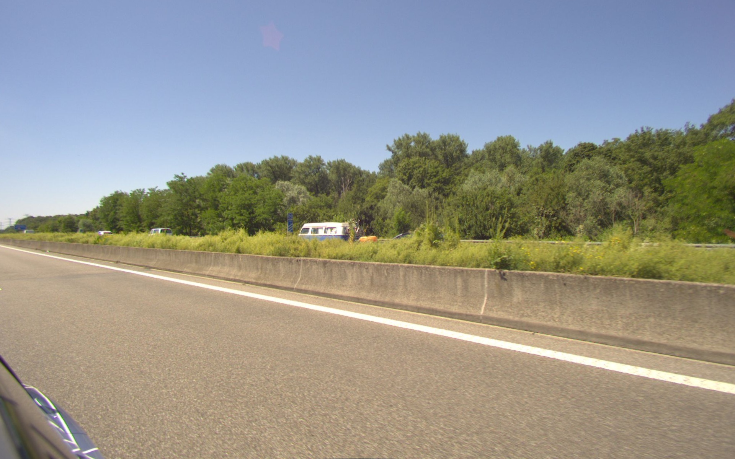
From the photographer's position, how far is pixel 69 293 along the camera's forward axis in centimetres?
951

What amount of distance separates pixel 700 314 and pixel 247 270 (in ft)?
33.9

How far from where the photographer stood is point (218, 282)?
38.6 ft

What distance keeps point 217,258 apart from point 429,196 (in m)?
49.7

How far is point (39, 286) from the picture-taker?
426 inches

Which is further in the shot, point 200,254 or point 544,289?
point 200,254

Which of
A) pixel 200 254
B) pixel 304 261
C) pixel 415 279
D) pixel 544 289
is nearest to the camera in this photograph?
pixel 544 289

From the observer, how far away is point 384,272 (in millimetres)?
8099

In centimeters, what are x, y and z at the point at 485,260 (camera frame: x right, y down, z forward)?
(227, 57, 702)

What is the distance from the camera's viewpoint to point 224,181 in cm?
6958

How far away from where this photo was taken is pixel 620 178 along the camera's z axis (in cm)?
3946

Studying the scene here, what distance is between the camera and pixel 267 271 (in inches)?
430

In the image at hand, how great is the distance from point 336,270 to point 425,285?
250 centimetres

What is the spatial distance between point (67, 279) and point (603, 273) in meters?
14.7

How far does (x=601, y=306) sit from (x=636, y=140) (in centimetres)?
6530

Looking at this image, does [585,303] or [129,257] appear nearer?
[585,303]

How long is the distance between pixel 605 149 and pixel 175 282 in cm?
6558

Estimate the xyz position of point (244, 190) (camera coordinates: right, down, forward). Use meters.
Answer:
(-18.60, -5.79, 60.71)

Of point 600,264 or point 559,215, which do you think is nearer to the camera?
point 600,264

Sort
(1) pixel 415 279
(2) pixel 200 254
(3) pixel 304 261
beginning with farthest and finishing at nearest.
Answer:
(2) pixel 200 254, (3) pixel 304 261, (1) pixel 415 279

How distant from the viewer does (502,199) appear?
32801 millimetres

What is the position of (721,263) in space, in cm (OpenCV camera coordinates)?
(460, 44, 488)

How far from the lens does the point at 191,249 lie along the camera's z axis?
581 inches
